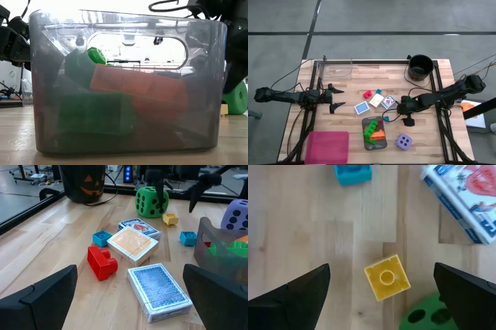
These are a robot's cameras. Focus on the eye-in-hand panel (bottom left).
Operator: Determine whether the red block at x=102, y=261 is within 8.8 centimeters of the end-effector fingertips.
a: Yes b: No
Robot: b
Operator: How far apart are the jaw tips and the cards at x=159, y=290?
a: 15 centimeters b: 51 centimeters c: 8 centimeters d: 28 centimeters
Robot: a
